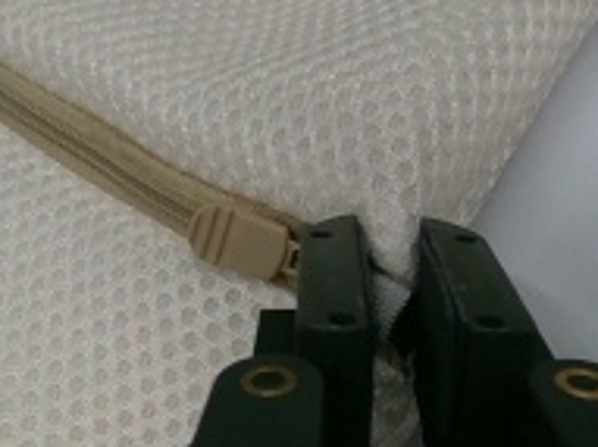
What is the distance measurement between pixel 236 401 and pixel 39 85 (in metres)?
0.098

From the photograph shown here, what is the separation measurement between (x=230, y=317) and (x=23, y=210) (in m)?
0.049

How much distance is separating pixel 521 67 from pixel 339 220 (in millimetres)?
41

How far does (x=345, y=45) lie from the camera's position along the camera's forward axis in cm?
11.7

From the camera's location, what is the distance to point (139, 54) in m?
0.129

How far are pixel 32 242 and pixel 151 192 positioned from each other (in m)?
0.023

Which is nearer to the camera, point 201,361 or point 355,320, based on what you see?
point 355,320

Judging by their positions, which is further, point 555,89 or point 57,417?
point 555,89

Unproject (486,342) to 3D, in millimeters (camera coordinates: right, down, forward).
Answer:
(20, 13, 71)

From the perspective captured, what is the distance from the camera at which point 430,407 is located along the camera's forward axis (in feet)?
0.270

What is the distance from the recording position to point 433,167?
101 mm

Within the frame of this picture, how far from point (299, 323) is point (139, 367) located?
0.119 feet

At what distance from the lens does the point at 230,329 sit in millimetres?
102

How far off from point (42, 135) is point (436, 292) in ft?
0.286

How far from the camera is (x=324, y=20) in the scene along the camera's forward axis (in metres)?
0.129

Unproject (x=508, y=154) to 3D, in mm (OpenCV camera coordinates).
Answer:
(39, -13, 124)

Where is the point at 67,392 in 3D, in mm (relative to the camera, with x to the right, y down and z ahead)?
(-34, 25, 101)

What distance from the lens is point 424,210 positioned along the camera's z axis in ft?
0.332

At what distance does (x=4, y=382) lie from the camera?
0.340 feet

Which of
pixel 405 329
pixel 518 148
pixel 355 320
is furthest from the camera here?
pixel 518 148

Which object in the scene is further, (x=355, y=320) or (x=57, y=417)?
(x=57, y=417)

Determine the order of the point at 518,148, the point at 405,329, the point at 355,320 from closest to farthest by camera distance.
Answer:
the point at 355,320, the point at 405,329, the point at 518,148

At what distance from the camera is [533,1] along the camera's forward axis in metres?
0.115
